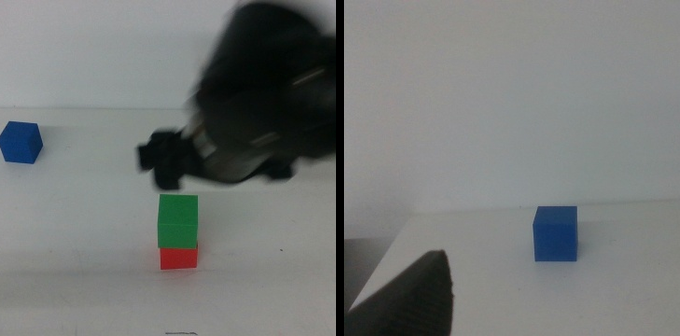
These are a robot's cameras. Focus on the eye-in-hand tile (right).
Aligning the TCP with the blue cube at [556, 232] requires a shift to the left.
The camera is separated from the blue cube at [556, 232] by twenty inches.
